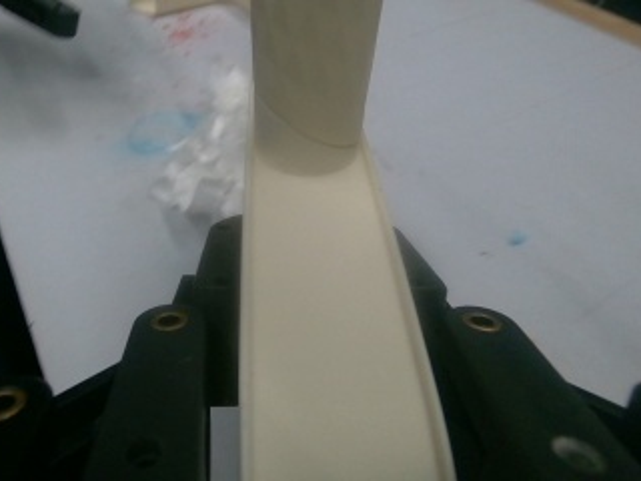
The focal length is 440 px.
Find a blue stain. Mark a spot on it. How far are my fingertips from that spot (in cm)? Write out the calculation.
Where the fingertips would meet: at (300, 265), depth ≈ 11.2 cm
Blue stain: at (161, 129), depth ≈ 27.5 cm
Ahead = object depth - fingertip depth = 27.5 - 11.2 = 16.3 cm
Right of the fingertips ≈ -7.5 cm
Down from the fingertips ≈ -7.7 cm
Straight-line distance = sqrt(ahead^2 + right^2 + down^2) = sqrt(16.3^2 + (-7.5)^2 + (-7.7)^2) = 19.5 cm
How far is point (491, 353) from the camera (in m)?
0.065
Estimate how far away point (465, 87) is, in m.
0.317
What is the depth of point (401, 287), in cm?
7.8
